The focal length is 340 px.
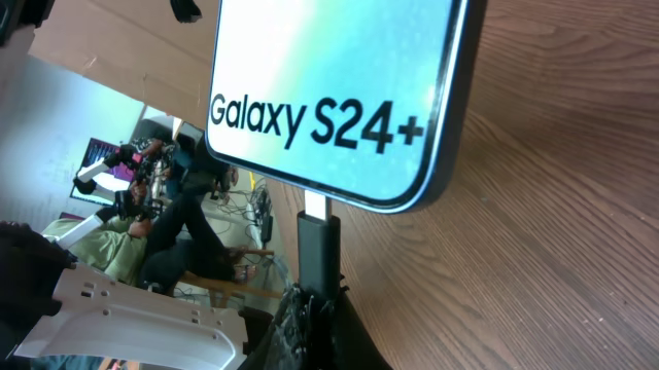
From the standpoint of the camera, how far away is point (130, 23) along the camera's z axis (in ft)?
2.118

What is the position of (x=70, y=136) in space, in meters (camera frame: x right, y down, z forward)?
(-2.313, -0.425, 2.990)

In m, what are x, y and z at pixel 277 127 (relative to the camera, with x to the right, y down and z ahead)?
(-0.011, -0.013, 0.076)

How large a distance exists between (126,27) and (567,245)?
2.587ft

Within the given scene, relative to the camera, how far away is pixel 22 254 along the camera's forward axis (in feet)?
0.867

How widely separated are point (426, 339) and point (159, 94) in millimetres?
692

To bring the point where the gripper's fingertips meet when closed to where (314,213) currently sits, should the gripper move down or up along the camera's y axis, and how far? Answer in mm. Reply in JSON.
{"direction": "up", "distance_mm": 27}

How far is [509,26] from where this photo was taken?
430mm

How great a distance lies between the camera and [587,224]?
0.294 m

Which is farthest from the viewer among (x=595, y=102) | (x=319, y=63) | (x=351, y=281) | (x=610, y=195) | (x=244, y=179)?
(x=244, y=179)

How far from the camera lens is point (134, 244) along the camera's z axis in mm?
1640

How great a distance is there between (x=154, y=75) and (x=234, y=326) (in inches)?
22.39

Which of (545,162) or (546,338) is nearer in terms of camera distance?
(546,338)

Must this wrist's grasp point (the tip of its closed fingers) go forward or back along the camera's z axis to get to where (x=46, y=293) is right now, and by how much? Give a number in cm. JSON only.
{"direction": "forward", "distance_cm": 16.6}

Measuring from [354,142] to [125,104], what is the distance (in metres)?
3.640

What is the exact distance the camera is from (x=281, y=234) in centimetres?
72.8

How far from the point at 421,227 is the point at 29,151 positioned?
12.138 ft

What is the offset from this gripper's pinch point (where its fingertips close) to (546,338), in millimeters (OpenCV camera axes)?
(193, 102, 196)

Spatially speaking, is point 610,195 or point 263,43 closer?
point 263,43

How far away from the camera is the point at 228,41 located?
0.090 metres

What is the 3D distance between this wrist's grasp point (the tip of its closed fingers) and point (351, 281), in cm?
43.1

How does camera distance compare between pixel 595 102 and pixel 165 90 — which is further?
pixel 165 90

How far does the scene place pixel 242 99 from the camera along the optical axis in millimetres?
85

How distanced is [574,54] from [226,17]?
1.318 feet

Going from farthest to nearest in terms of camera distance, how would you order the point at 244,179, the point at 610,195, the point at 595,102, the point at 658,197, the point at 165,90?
1. the point at 244,179
2. the point at 165,90
3. the point at 595,102
4. the point at 610,195
5. the point at 658,197

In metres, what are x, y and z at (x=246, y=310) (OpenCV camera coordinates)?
(-0.100, 0.160, 0.418)

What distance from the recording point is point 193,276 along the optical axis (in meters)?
1.681
